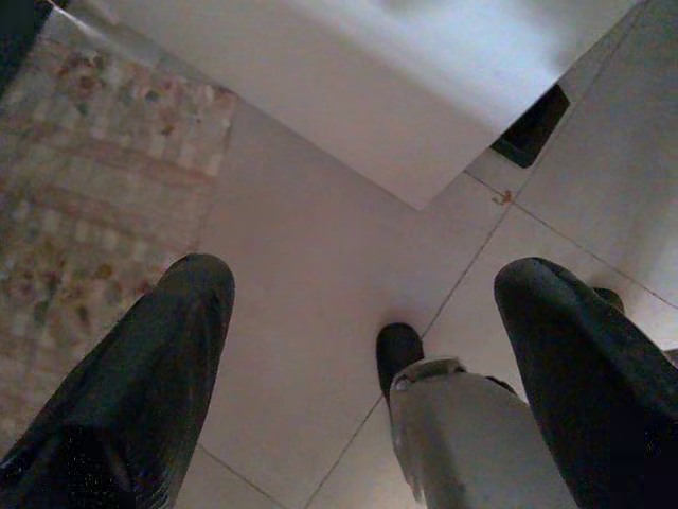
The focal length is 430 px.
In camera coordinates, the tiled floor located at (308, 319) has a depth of 61.8 centimetres.
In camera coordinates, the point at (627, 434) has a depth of 6.2 centimetres.
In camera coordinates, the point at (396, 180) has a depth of 52.3 centimetres.
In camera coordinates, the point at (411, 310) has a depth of 61.2 centimetres.
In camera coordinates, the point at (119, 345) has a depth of 6.4 centimetres.
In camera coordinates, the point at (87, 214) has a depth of 64.2 centimetres.
